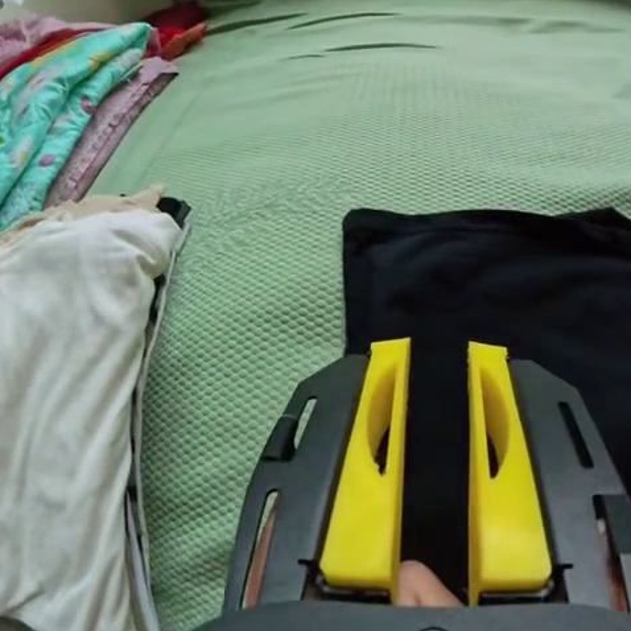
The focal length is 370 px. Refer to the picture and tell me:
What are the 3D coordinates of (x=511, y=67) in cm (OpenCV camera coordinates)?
(22.6, -34.2, 39.0)

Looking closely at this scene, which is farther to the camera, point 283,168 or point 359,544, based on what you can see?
point 283,168

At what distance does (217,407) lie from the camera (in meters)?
0.239

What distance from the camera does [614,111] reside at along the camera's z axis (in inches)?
12.06

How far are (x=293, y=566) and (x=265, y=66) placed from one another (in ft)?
2.126

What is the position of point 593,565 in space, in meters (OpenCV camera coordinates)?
(0.048, 0.046, 0.044)

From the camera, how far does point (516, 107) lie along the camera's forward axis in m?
0.333

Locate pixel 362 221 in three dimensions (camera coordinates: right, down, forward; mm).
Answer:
(33, -72, 279)

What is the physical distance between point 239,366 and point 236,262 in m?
0.090

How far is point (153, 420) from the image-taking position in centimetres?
25.3

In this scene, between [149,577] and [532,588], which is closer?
[532,588]

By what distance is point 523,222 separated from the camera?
0.794 feet

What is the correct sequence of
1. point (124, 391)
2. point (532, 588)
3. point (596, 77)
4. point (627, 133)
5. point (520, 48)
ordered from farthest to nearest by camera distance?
point (520, 48) → point (596, 77) → point (627, 133) → point (124, 391) → point (532, 588)

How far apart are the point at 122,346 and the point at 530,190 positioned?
30.8cm

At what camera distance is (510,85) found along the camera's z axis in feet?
1.189

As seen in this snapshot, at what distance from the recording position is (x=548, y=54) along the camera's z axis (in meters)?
0.407

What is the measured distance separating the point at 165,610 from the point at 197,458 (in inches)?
4.39

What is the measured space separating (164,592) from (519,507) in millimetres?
252

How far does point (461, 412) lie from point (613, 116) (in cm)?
39.7

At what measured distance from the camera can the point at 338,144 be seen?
1.148ft

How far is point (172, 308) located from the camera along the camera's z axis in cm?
30.2

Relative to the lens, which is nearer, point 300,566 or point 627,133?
point 300,566

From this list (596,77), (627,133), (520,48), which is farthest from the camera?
(520,48)
